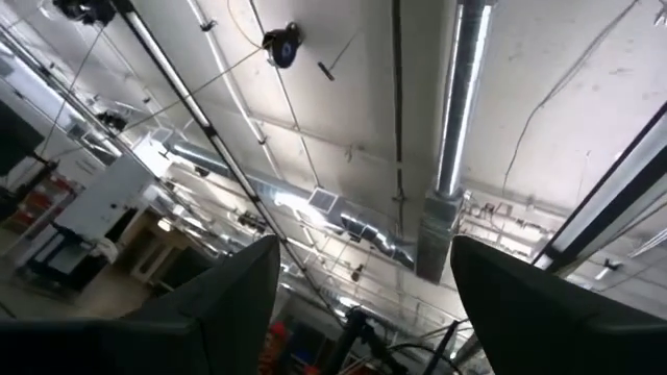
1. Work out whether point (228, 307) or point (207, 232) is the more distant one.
Point (207, 232)
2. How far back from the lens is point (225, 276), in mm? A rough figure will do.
75mm
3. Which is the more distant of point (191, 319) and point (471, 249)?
Point (471, 249)
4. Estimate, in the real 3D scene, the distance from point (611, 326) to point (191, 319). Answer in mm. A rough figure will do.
69mm
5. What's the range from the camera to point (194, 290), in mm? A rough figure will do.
68mm
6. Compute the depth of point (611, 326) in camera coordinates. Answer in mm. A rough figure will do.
54mm
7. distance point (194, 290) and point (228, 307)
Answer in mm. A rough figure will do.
8mm
